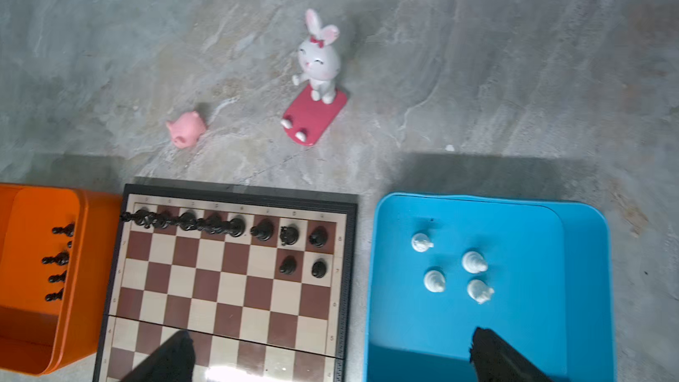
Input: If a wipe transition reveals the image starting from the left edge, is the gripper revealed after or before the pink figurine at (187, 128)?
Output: after
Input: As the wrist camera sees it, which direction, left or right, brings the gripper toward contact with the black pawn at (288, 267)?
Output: left
